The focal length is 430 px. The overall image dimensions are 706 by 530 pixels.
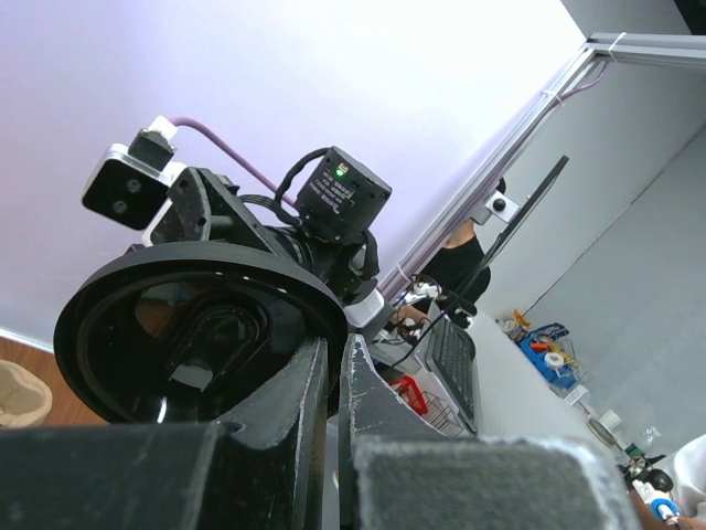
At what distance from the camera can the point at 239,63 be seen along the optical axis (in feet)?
1.985

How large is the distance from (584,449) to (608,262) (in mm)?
3095

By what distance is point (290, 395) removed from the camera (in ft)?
0.293

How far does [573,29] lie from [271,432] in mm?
843

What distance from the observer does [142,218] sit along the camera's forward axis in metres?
0.286

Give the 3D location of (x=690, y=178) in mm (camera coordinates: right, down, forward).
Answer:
(2006, -548, 2584)

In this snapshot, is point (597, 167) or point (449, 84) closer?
point (449, 84)

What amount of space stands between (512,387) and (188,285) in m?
2.367

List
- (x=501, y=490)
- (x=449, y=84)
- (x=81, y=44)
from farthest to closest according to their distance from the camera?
(x=449, y=84) > (x=81, y=44) > (x=501, y=490)

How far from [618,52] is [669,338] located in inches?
84.44

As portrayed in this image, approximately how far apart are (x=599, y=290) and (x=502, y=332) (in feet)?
2.121

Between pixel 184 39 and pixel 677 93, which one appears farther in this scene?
pixel 677 93

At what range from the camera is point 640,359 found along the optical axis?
7.590ft

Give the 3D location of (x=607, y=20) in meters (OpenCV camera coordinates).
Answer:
(1.328, -1.332, 2.283)

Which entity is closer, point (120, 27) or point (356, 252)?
point (356, 252)

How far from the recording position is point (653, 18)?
92.23 inches

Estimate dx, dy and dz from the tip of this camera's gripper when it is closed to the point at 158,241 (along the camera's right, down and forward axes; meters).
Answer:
(-0.120, -0.042, 0.123)

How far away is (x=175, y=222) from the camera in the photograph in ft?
0.874

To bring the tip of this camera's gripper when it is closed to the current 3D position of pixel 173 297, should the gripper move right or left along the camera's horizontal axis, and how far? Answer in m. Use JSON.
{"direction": "left", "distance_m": 0.052}

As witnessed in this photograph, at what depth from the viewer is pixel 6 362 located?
1.817ft

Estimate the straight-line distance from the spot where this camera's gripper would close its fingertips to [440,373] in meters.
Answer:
0.622

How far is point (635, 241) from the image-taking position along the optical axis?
264.1 centimetres

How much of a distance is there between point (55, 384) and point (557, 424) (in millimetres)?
2176

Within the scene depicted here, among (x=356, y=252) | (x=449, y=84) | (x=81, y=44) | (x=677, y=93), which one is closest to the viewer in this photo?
(x=356, y=252)

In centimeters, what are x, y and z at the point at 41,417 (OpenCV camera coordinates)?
(-39.6, 18.5, 52.8)

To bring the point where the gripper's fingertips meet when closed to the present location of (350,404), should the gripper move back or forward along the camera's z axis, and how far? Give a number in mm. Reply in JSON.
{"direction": "back", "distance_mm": 63}

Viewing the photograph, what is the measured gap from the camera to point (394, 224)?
0.799 m
